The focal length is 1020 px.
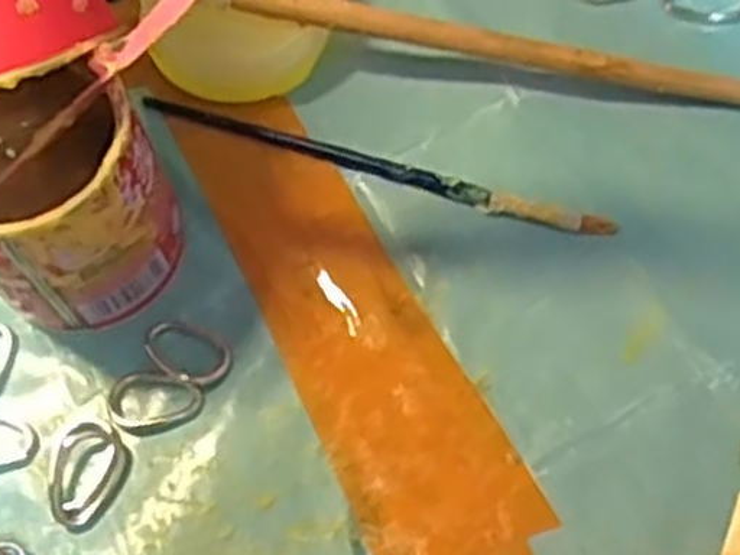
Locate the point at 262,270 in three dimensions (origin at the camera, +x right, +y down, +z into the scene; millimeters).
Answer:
(-35, -2, 334)

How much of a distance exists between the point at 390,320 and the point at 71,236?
0.103 m

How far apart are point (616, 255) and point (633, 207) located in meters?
0.018

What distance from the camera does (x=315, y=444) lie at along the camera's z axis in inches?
12.20

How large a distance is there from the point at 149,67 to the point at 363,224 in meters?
0.096

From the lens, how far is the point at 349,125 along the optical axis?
35.7cm

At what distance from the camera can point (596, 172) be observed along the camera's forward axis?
34.2cm

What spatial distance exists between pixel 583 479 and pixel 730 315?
0.237 feet

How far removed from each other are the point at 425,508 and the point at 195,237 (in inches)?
4.64

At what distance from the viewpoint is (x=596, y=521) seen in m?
0.297

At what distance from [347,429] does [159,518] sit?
0.061m

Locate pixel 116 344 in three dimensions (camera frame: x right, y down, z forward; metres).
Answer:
(-0.080, 0.021, 0.324)

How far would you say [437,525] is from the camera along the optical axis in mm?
299

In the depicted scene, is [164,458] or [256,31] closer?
[164,458]

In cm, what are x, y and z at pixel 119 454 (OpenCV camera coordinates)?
(-7.6, 5.4, 31.1)

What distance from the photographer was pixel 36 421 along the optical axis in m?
0.320

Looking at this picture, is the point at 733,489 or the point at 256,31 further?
the point at 256,31

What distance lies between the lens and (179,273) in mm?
336

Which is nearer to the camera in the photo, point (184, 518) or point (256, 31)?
point (184, 518)

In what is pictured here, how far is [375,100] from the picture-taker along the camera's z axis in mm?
360

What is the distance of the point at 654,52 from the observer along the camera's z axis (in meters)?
0.367
